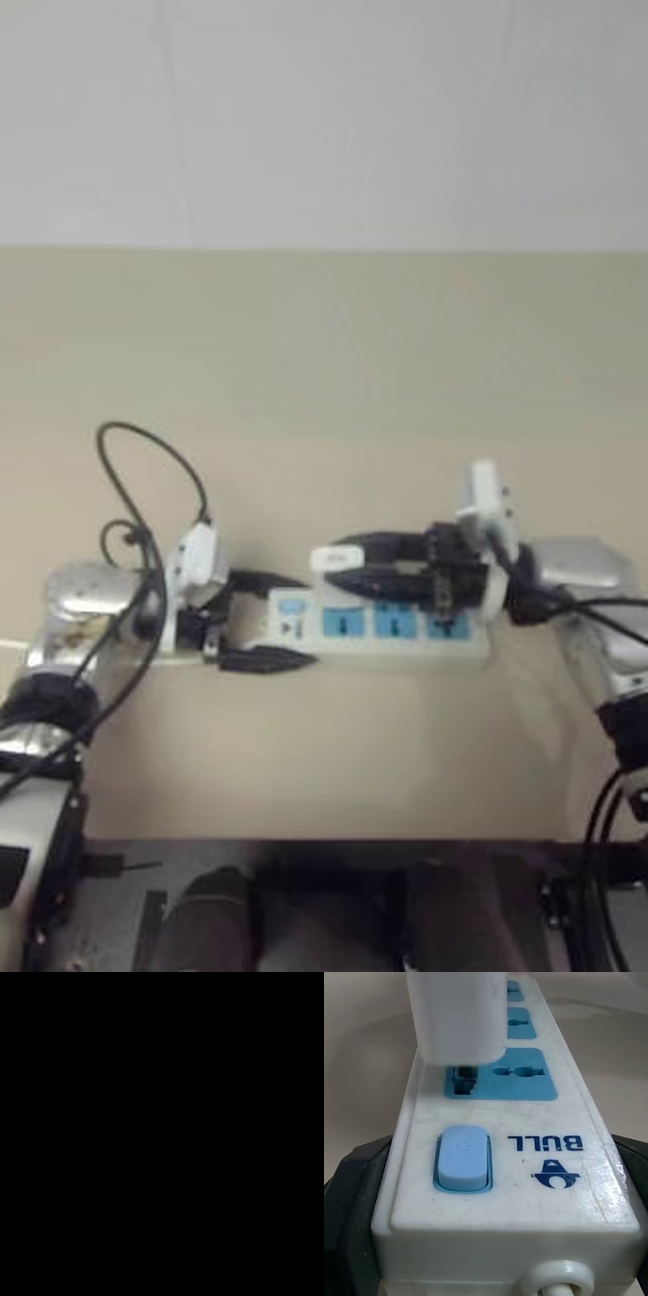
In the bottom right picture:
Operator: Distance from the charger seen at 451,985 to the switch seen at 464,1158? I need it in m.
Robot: 0.036 m
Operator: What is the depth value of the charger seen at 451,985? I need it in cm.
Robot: 6.7 cm, roughly.
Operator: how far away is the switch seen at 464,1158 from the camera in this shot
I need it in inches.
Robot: The switch seen at 464,1158 sits about 3.1 in away.
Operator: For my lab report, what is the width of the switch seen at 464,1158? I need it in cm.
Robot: The switch seen at 464,1158: about 1.1 cm.
